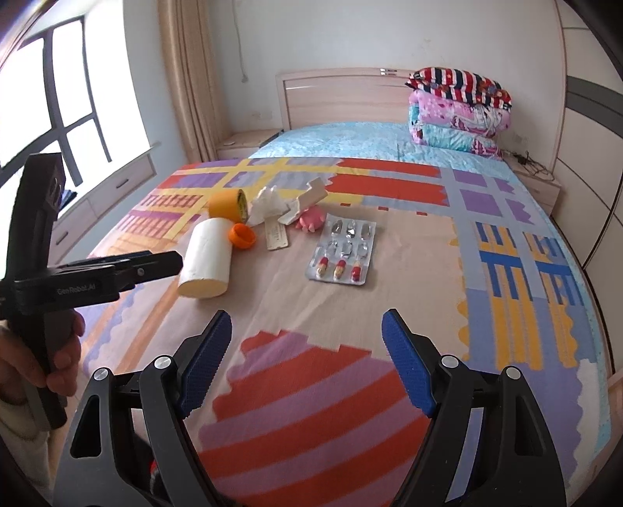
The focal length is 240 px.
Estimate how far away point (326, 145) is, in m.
1.30
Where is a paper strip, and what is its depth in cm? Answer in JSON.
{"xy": [277, 236], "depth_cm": 27.8}
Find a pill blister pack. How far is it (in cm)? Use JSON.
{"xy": [345, 254], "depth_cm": 24.6}
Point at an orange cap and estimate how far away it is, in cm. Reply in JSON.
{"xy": [242, 236], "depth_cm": 26.7}
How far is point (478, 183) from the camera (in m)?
0.32
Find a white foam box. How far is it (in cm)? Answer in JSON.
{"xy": [306, 199], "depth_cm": 26.2}
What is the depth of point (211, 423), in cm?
13.6
